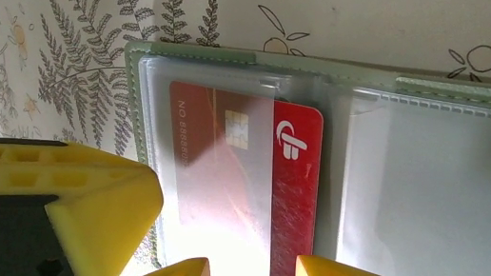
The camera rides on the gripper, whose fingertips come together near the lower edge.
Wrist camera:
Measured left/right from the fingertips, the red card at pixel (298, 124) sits 12 mm right.
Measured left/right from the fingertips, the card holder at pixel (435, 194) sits 42 mm right.
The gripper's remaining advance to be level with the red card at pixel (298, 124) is 18 mm.
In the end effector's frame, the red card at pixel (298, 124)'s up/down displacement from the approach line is 33 mm up.
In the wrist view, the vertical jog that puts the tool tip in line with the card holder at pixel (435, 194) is 23 mm up.
